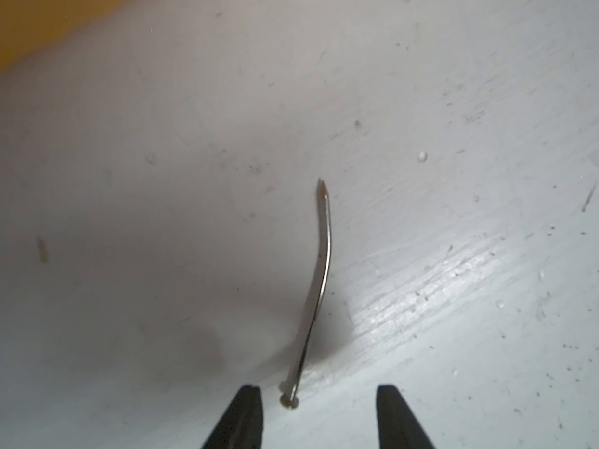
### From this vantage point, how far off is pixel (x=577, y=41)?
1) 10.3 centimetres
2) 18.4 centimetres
1

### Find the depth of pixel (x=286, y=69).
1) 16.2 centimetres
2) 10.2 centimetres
2

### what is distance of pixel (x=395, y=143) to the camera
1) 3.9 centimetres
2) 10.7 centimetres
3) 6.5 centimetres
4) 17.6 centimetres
2

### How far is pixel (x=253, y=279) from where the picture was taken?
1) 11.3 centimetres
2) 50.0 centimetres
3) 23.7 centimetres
1

